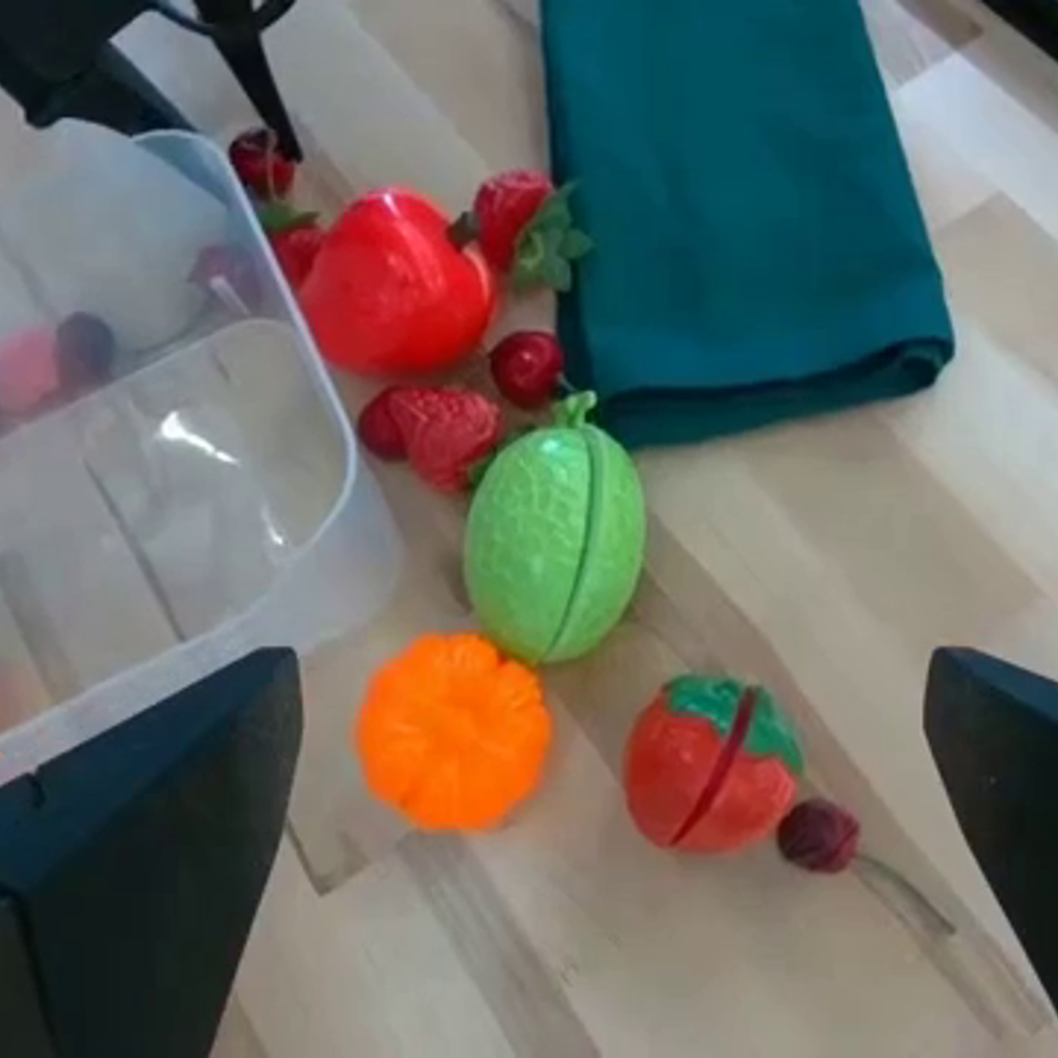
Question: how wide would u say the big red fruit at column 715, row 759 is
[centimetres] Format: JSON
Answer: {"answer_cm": 4.3}

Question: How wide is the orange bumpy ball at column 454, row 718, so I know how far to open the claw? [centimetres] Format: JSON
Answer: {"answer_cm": 5.1}

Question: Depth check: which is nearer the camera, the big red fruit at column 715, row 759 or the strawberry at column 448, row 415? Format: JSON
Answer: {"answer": "big red fruit"}

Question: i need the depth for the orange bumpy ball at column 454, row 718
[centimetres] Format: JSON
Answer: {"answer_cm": 24.7}

